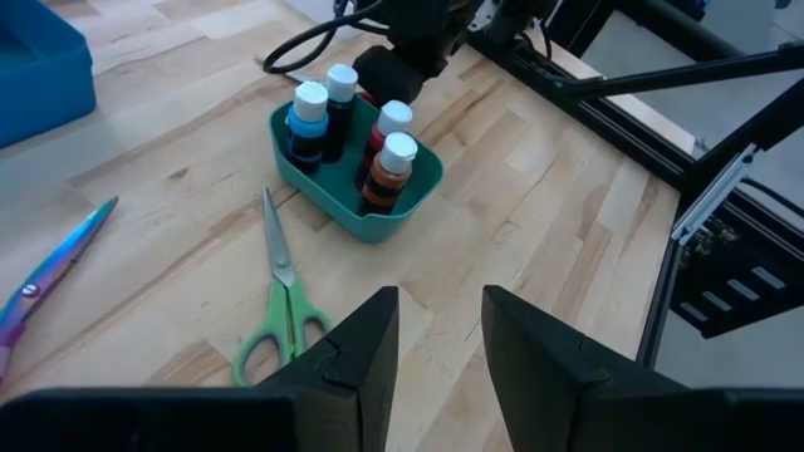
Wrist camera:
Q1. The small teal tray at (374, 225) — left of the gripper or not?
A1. yes

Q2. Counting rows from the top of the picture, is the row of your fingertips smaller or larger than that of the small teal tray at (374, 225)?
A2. larger

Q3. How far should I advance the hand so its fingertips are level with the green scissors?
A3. approx. 7.3 inches

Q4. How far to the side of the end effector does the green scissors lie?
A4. left 4.0 inches

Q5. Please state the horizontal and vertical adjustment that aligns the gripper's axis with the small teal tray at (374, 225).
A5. left 1.5 inches, down 2.4 inches

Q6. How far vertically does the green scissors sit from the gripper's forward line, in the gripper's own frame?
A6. down 4.5 inches

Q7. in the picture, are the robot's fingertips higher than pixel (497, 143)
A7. no

